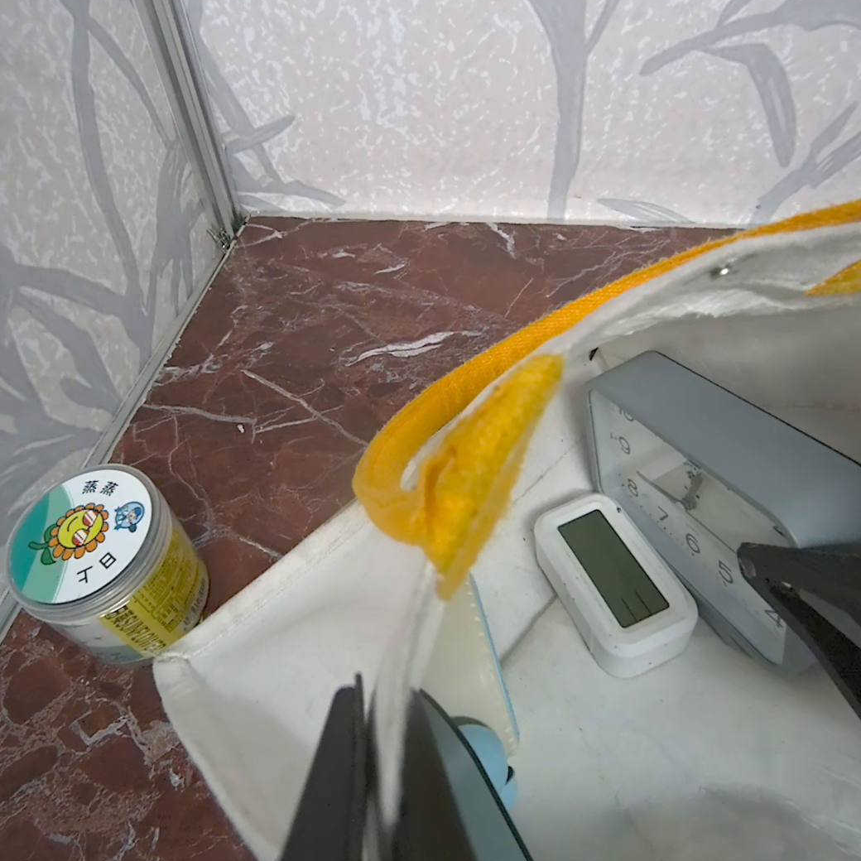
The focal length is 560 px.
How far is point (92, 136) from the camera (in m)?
0.485
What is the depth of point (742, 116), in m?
0.519
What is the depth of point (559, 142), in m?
0.567
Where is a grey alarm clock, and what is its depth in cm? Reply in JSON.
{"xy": [734, 461], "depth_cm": 23.8}
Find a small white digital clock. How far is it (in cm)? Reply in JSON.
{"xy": [612, 571], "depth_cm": 30.5}
